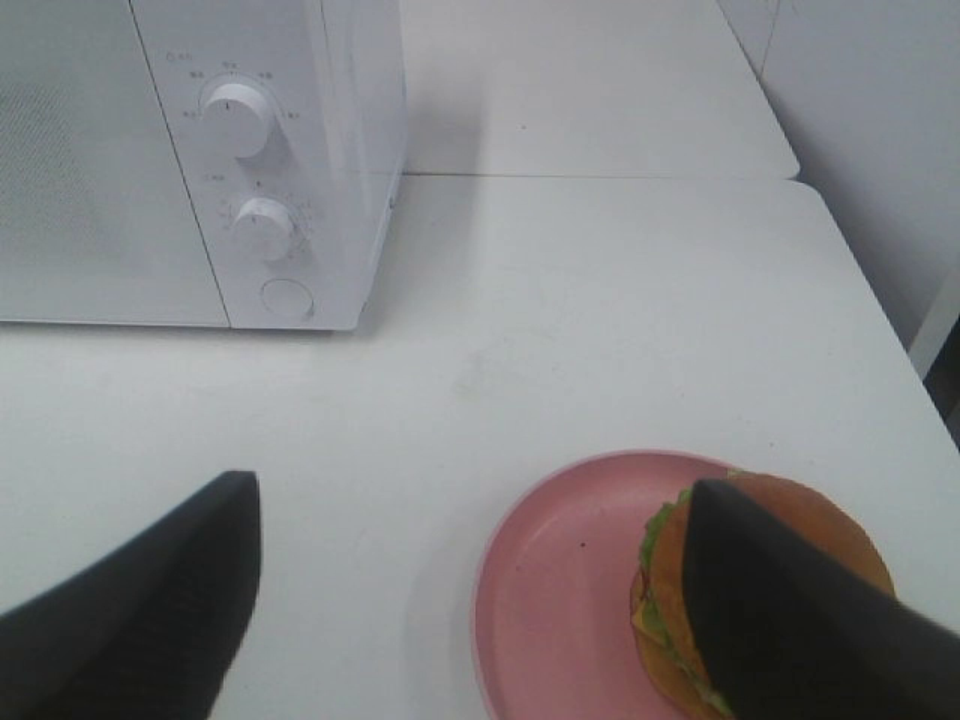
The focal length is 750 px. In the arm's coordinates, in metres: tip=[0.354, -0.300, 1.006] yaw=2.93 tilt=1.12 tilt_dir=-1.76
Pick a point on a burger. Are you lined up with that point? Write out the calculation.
Burger: pixel (822, 518)
Going straight down, the gripper lands: below the image
Error right in the image ≈ 0.140 m
Error up in the image ≈ 0.100 m
Image right, in the arm's axes = (cos(yaw), sin(yaw)) = (cos(2.93), sin(2.93)) = (-0.978, 0.210)
Image up, in the arm's axes = (-sin(yaw), cos(yaw)) = (-0.210, -0.978)
Move = error right · image right + error up · image up = 0.140 · (-0.978, 0.210) + 0.100 · (-0.210, -0.978) = (-0.158, -0.068) m
Goal = tip + move = (0.354, -0.300) + (-0.158, -0.068) = (0.196, -0.368) m
Distance to move = √((-0.158)² + (-0.068)²) = 0.172 m
Lined up (within 0.02 m)? 0.172 ≥ 0.02, so no
